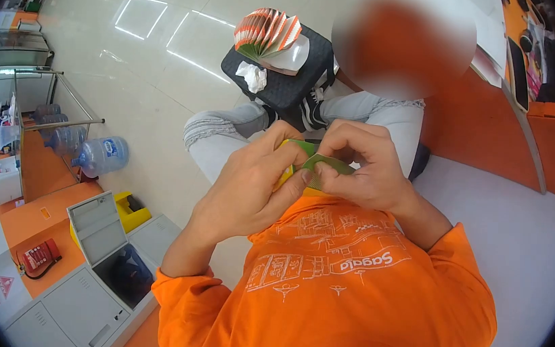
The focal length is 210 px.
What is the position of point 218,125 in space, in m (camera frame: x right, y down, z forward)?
(-0.151, -0.124, 0.513)

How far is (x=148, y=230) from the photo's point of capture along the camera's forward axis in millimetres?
1213

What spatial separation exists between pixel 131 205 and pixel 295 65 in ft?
4.798

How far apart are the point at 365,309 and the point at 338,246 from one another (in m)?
0.147

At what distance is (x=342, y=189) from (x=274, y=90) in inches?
19.07

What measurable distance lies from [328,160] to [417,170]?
1.029 m

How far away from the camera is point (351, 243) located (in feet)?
0.993

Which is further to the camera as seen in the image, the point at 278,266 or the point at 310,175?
the point at 278,266

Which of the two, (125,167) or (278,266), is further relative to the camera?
(125,167)

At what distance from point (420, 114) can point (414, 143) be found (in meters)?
0.080

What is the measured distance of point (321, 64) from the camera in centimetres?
57.5

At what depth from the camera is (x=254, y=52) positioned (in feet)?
1.483

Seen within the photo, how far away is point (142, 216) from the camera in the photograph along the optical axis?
1218 mm

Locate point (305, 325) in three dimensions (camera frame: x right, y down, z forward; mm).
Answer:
(29, 155, 168)

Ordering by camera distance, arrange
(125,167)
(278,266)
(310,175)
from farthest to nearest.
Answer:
(125,167) → (278,266) → (310,175)

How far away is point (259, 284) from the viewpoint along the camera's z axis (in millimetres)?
243

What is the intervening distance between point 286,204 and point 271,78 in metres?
0.510

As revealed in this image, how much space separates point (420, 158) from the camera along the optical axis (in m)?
0.921

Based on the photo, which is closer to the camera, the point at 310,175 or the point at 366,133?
the point at 366,133

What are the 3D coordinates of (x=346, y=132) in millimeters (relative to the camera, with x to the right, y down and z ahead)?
(63, -37, 179)

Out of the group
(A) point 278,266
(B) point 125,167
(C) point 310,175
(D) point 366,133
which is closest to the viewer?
(D) point 366,133

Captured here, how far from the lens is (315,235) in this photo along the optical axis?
0.362 metres

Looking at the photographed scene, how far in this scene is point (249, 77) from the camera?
562 mm
